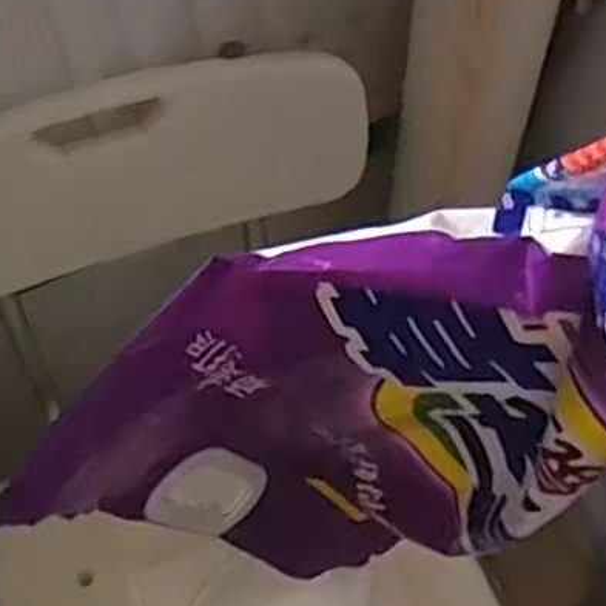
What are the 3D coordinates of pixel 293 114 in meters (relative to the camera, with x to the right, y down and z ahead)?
(-0.007, -0.151, 0.729)

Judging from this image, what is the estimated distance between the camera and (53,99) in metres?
0.673

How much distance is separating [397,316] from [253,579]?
0.332m

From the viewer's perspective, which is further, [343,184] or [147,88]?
[343,184]

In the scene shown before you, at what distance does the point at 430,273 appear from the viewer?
0.361 meters

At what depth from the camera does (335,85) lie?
0.720 meters

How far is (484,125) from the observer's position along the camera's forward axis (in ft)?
2.485

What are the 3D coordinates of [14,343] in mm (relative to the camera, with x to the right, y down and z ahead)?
(-263, 36, 832)

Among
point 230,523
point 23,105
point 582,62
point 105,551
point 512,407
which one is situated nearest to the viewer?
point 512,407

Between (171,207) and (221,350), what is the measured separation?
0.349 metres

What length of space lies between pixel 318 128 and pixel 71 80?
0.198 metres

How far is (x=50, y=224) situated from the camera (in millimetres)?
714

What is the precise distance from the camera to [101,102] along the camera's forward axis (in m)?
0.687

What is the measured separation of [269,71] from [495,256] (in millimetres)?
398

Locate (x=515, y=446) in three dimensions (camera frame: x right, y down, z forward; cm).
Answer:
(11.0, 7.3, 48.2)

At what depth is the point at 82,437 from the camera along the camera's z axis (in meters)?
0.470

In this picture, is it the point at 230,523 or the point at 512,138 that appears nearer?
the point at 230,523

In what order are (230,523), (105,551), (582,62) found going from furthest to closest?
1. (105,551)
2. (582,62)
3. (230,523)

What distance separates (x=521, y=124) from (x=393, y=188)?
0.508 feet

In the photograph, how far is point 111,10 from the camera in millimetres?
650

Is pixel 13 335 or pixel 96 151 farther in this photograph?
pixel 13 335

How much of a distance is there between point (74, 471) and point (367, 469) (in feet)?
0.607

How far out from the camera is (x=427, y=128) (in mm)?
761
